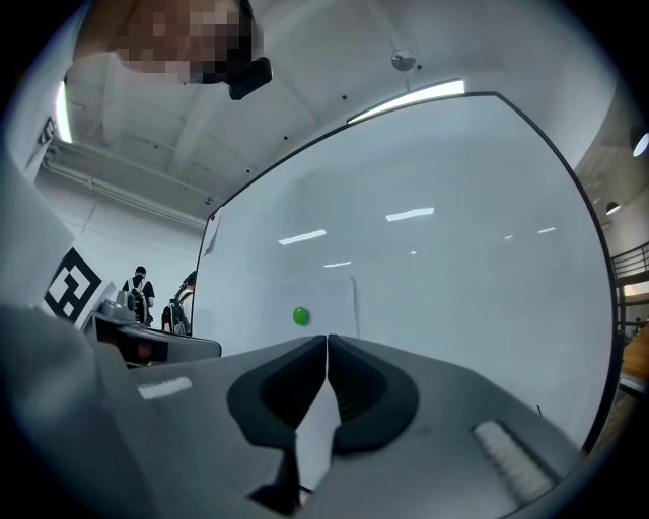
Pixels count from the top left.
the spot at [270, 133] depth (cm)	195.2
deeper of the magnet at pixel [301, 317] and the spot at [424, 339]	magnet at pixel [301, 317]
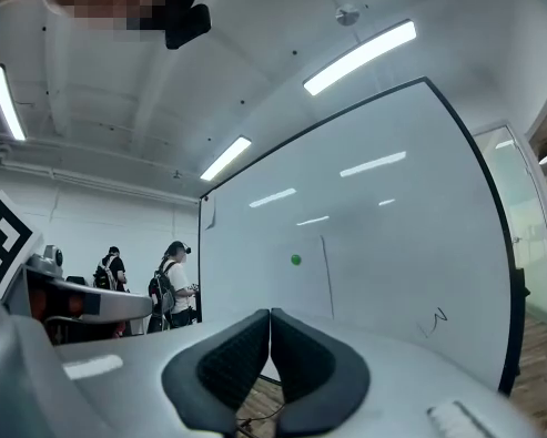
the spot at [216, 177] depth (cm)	388.2
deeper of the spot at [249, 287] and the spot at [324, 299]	spot at [249, 287]
